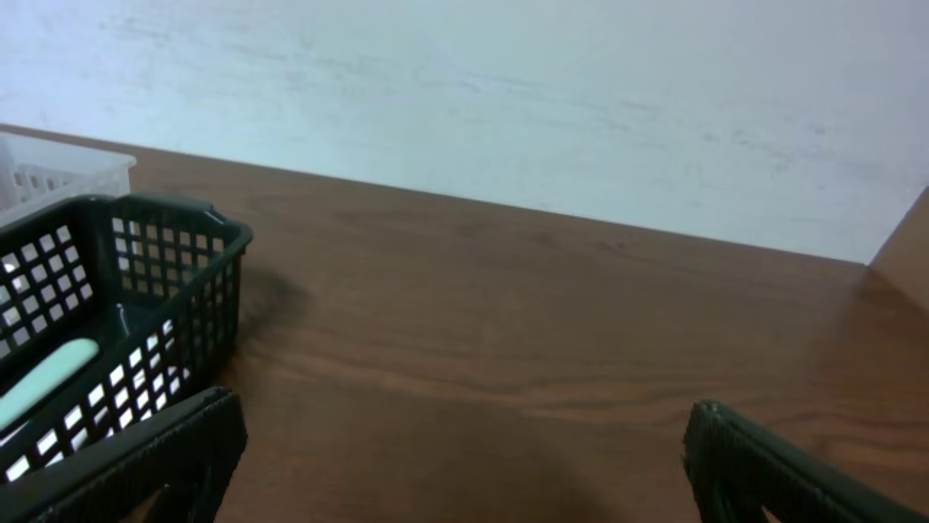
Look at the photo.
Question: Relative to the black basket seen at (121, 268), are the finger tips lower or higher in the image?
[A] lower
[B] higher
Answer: A

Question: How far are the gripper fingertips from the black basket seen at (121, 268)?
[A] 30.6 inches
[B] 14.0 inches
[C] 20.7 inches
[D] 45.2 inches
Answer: B

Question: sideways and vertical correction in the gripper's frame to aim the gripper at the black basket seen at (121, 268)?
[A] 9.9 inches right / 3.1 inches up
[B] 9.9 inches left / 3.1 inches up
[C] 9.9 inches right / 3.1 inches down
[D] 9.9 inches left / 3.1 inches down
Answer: D

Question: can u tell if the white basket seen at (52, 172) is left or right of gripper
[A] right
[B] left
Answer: B

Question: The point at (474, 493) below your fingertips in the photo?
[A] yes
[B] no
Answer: A

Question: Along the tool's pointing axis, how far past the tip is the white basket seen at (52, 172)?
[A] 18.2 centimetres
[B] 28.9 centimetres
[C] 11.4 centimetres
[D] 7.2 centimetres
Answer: B

